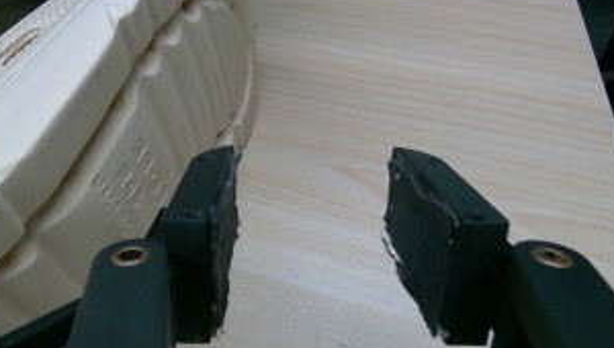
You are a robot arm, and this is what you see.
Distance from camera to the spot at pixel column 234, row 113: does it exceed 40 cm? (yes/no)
no
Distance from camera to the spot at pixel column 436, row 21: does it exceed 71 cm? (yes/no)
no
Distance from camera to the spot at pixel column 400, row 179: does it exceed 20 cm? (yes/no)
no
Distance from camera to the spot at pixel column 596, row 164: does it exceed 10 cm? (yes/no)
yes
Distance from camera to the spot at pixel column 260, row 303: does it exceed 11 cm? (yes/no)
yes
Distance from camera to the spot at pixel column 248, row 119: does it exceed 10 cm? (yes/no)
yes
